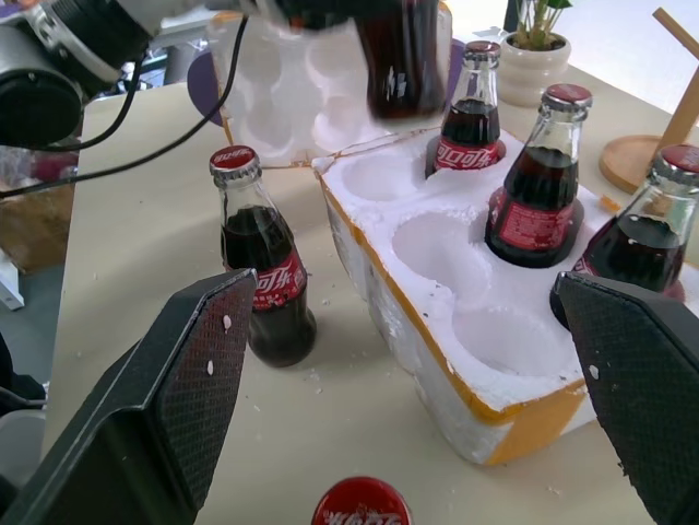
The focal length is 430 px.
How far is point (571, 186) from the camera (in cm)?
27.3
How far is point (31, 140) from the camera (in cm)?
29.4
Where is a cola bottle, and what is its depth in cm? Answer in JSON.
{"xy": [256, 234], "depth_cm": 26.5}
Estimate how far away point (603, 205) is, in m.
0.296
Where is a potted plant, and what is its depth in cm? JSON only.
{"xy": [535, 54], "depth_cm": 58.5}
